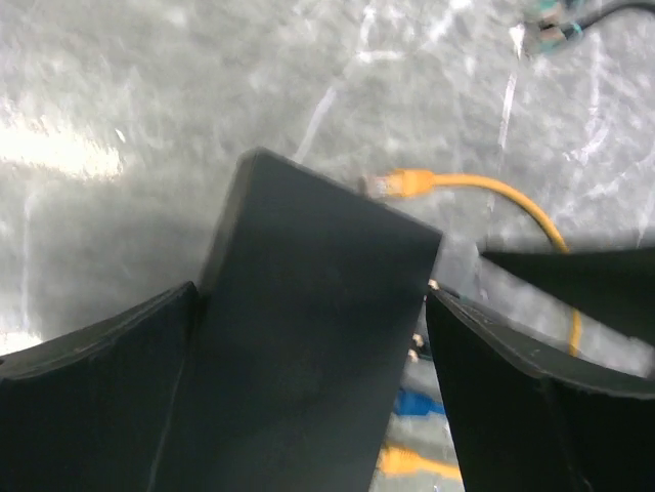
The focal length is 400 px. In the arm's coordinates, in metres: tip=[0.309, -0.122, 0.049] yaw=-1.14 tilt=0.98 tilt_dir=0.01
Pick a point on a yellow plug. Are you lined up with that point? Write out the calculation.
Yellow plug: at (396, 460)
Spot straight below the gripper: (299, 293)
Error right in the picture ≈ 0.061 m
Error up in the picture ≈ -0.088 m
Picture right, in the arm's axes = (cos(yaw), sin(yaw)) = (cos(-1.14), sin(-1.14)) = (0.418, -0.909)
Picture up, in the arm's axes = (-sin(yaw), cos(yaw)) = (0.909, 0.418)
Move = error right × picture right + error up × picture up = 0.061 × (0.418, -0.909) + (-0.088) × (0.909, 0.418) = (-0.054, -0.092) m
Target = tip + move = (0.309, -0.122) + (-0.054, -0.092) = (0.255, -0.214) m
Length of the move = √((-0.054)² + (-0.092)²) = 0.107 m
Lined up (within 0.02 m)? 0.107 ≥ 0.02, so no
